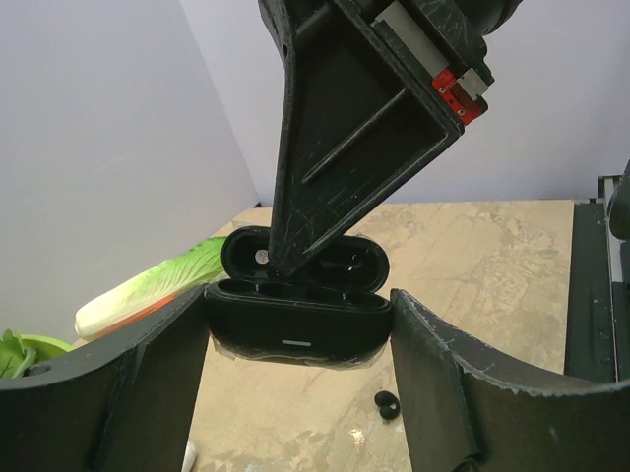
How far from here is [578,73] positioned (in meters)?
0.538

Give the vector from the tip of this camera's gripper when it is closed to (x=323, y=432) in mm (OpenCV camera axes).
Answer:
(10, 161, 217)

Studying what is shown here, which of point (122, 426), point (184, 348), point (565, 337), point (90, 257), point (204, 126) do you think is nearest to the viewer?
point (122, 426)

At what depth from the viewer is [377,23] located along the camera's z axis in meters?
0.125

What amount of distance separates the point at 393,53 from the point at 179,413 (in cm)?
13.1

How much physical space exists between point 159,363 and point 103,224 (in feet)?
2.230

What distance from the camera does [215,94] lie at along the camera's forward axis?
88.3cm

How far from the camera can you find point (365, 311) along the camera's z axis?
128mm

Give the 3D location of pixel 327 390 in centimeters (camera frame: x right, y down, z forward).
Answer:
(0.6, 16.1, 40.6)

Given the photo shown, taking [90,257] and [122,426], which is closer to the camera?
[122,426]

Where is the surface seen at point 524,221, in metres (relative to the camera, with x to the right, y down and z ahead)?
(0.304, -0.026, 0.571)

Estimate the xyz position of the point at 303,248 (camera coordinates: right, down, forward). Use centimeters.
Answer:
(-0.6, 0.3, 14.0)

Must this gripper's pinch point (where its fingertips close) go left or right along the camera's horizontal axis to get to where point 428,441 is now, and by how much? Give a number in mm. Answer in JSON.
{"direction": "right", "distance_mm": 35}

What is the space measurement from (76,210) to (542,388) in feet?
2.415

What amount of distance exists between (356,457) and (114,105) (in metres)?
0.693

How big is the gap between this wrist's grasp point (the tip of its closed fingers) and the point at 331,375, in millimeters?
303

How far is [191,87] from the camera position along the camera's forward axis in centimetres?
82.8

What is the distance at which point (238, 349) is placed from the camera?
0.432ft

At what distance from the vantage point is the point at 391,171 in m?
0.141

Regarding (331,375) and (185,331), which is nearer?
(185,331)

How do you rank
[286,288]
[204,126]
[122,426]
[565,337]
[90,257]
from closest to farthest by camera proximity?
[122,426]
[286,288]
[565,337]
[90,257]
[204,126]

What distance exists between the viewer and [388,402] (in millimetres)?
364

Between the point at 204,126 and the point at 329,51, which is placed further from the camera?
the point at 204,126

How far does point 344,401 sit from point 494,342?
0.550 feet

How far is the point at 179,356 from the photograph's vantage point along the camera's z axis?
0.368 ft

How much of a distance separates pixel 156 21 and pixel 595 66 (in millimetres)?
768

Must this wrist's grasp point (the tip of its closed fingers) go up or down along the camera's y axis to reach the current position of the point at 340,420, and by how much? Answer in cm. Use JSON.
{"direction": "down", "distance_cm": 15.2}
